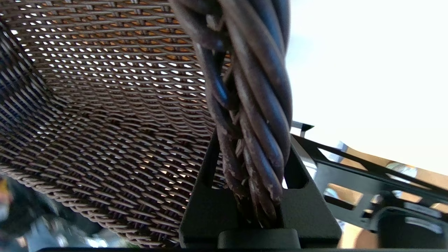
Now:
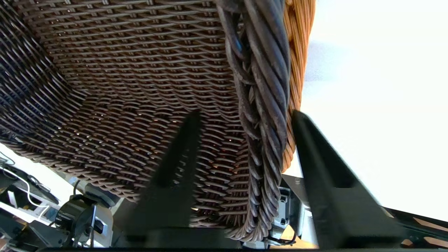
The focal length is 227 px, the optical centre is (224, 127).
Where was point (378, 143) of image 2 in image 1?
[352, 79]
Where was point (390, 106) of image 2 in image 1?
[365, 37]
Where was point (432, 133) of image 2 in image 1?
[400, 67]
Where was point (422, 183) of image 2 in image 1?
[390, 125]
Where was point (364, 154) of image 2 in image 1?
[339, 92]
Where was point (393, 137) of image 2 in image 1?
[367, 71]
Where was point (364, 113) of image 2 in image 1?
[342, 44]
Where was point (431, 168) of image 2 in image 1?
[398, 107]
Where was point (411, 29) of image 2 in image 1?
out of view
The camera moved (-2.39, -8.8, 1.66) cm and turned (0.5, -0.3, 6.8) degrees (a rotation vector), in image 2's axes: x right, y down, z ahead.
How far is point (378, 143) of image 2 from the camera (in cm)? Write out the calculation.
In image 1: (352, 79)
Lens distortion: small
With the camera's turn undone = (352, 79) rotated by (-0.5, 0.3, -6.8) degrees = (347, 66)
Disparity in y = 66 − 143 = -77 px
Pixels from centre = 66 − 127 = -61 px
Depth = (focal length × move down − pixels from centre × move ahead) ÷ disparity = (227 × (-8.8) − (-61) × 1.66) ÷ (-77) = (-1997.6 − (-101.26)) ÷ (-77) = -1896.34 ÷ (-77) = 24.6 cm
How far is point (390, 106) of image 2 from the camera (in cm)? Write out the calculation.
In image 1: (365, 37)
Lens distortion: small
With the camera's turn undone = (365, 37) rotated by (-0.5, 0.3, -6.8) degrees = (355, 23)
Disparity in y = 23 − 106 = -83 px
Pixels from centre = 23 − 127 = -104 px
Depth = (focal length × move down − pixels from centre × move ahead) ÷ disparity = (227 × (-8.8) − (-104) × 1.66) ÷ (-83) = (-1997.6 − (-172.64)) ÷ (-83) = -1824.96 ÷ (-83) = 22.0 cm
